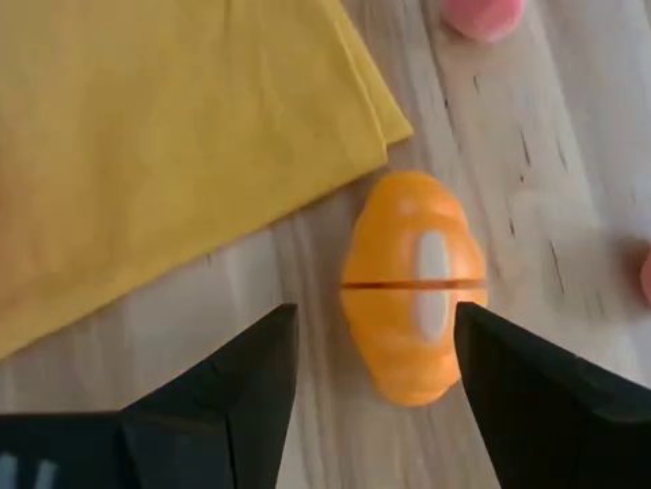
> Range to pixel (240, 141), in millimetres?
143 millimetres.
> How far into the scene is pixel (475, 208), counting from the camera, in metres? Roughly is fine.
0.16 metres.
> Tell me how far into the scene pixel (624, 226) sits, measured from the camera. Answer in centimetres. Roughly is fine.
16 centimetres.
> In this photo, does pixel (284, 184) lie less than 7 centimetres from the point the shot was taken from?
No.
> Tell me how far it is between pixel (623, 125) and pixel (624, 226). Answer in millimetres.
39 millimetres.
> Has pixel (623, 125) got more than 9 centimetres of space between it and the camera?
Yes.
